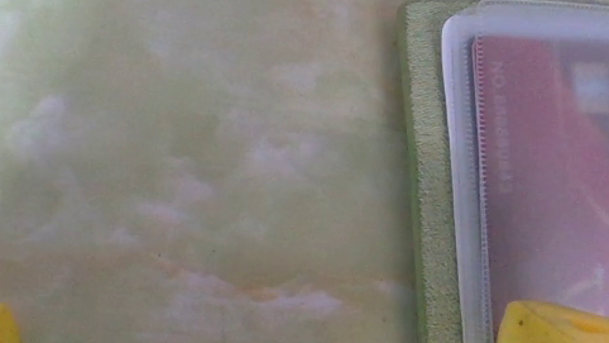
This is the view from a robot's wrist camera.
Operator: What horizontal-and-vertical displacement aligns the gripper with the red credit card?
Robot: Right: 2.8 in / up: 0.9 in.
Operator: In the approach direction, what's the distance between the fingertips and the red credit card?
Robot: 1.4 in.
